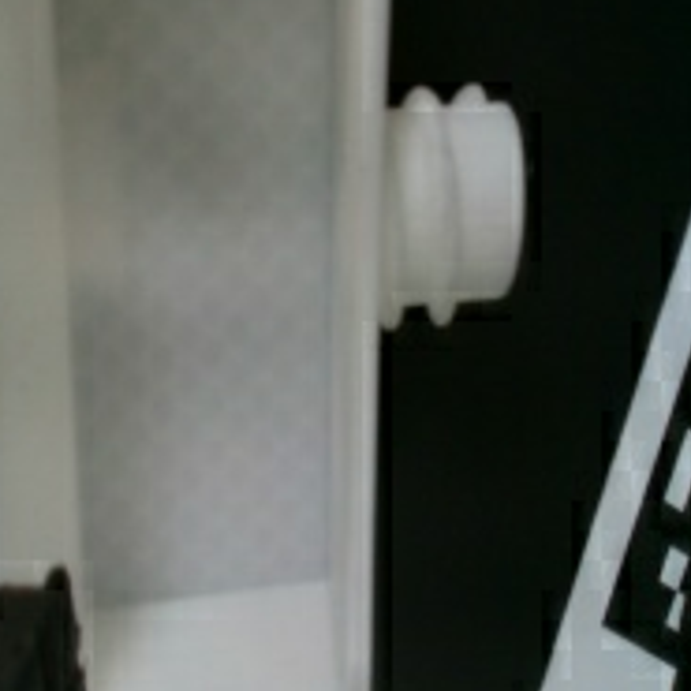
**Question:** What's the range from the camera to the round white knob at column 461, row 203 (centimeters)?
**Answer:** 10.0

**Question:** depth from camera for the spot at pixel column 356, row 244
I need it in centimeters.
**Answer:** 9.6

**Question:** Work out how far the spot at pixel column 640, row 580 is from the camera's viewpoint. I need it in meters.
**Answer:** 0.163

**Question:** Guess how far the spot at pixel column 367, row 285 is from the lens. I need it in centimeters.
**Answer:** 9.4

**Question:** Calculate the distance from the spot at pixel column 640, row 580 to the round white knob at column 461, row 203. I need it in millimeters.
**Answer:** 100

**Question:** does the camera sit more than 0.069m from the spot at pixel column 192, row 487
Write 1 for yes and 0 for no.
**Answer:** 1

